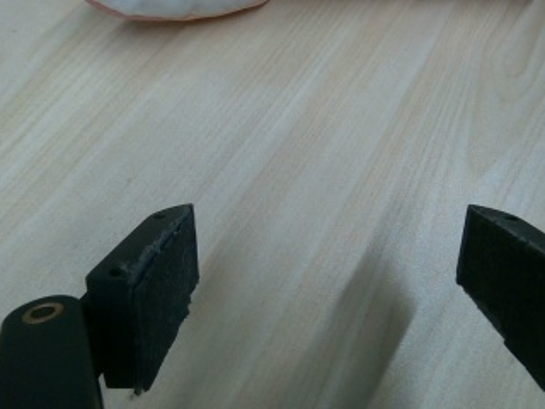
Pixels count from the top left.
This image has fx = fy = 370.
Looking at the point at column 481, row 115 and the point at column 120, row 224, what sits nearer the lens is the point at column 120, row 224.
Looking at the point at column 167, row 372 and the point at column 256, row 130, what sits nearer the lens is the point at column 167, row 372.
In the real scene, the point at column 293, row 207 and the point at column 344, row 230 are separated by 19mm, point to point.
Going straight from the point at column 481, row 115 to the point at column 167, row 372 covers 142mm.
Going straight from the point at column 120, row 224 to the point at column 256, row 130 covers 54mm.
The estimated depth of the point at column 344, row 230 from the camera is 120mm.
